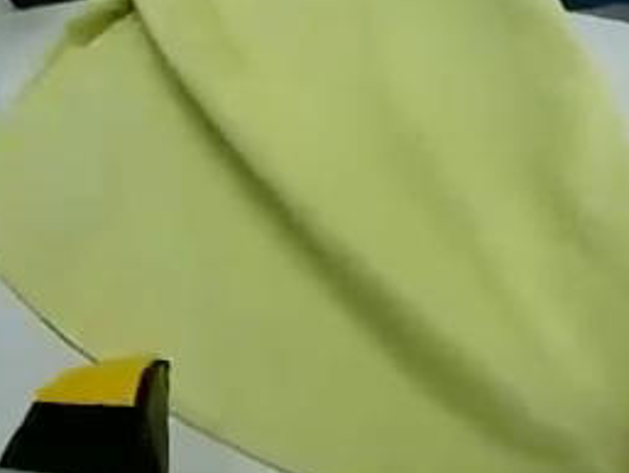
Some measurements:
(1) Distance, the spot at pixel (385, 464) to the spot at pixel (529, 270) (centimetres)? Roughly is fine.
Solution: about 7 cm
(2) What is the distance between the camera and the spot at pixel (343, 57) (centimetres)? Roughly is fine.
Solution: about 20 cm
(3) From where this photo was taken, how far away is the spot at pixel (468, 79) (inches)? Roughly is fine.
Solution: about 7 in
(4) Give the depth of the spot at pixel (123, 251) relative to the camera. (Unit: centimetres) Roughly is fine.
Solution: about 18 cm
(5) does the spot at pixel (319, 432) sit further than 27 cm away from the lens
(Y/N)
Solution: N
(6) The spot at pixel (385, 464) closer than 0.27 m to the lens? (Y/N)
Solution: Y
